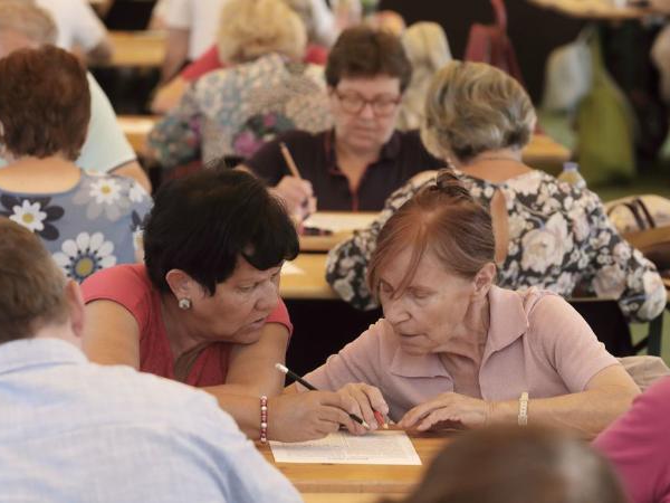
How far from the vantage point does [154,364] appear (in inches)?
180

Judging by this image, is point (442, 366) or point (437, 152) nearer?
point (442, 366)

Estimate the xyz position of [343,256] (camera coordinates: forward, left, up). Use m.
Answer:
(6.40, -0.02, -0.01)

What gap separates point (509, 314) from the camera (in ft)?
14.9

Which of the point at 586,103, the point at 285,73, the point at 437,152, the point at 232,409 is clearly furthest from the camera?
the point at 586,103

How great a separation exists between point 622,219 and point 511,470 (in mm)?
5374

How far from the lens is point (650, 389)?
3.53 metres

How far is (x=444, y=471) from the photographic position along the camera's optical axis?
6.52ft

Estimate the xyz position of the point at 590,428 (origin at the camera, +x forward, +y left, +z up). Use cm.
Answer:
(427, -45, -31)

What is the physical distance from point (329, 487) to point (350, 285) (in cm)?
250

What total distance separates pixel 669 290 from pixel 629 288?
0.57 m

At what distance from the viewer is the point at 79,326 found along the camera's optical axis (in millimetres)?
3275

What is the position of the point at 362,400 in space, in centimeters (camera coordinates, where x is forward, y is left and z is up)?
(425, -5, -26)

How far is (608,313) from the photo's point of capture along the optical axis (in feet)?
19.9

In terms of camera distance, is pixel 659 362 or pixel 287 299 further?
pixel 287 299

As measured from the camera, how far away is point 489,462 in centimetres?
195

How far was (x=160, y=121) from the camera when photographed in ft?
30.2

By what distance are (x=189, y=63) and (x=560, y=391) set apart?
7.42 metres

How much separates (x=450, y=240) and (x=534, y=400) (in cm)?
33

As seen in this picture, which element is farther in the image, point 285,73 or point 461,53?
point 461,53

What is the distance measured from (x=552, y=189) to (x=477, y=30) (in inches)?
194

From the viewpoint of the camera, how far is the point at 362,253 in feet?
20.8

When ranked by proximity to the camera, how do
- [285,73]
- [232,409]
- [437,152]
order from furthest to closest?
1. [285,73]
2. [437,152]
3. [232,409]
